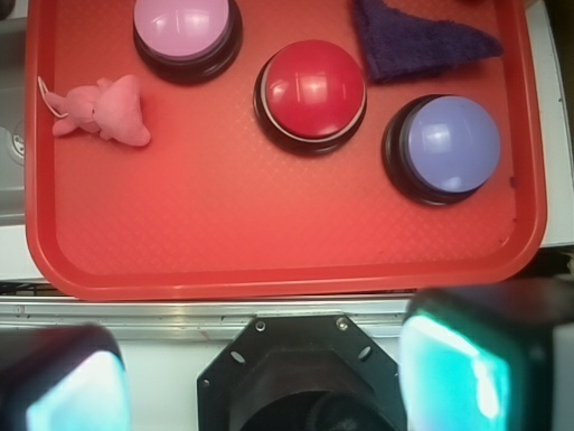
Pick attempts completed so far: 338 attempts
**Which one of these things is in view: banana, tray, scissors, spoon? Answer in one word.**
Tray

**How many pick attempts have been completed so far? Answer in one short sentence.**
So far, 338 pick attempts have been completed.

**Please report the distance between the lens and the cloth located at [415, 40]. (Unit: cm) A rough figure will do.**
29 centimeters

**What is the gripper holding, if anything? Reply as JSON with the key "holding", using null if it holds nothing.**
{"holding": null}

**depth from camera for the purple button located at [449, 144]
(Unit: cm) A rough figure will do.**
27 centimeters

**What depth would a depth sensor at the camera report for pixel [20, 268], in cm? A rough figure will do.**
28 centimeters

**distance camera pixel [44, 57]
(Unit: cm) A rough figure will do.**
28 centimeters

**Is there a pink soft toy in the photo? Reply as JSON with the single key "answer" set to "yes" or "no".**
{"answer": "yes"}

